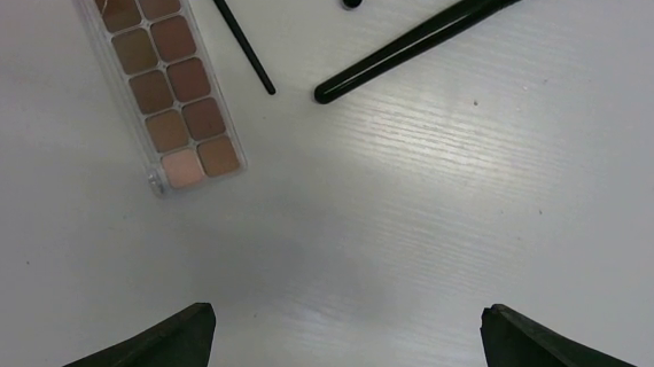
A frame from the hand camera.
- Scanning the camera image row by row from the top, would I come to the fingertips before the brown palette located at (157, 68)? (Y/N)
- N
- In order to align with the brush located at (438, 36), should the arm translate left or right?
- right
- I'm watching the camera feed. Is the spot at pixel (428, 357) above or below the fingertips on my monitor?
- below
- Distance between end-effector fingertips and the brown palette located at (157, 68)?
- roughly 17.5cm
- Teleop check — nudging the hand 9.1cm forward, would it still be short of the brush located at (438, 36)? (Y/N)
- Y
